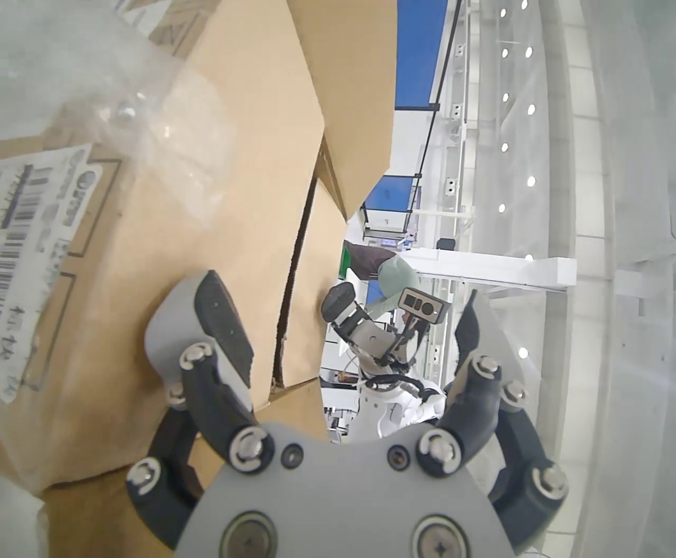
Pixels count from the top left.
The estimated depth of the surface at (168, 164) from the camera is 9 centimeters.
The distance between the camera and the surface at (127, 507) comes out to 8 centimeters.
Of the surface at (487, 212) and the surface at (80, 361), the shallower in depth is the surface at (80, 361).
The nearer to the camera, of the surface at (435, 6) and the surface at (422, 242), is the surface at (435, 6).
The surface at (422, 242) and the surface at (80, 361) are 624 centimeters apart.
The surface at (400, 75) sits 232 centimeters from the camera.
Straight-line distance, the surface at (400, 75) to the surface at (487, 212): 442 centimeters.
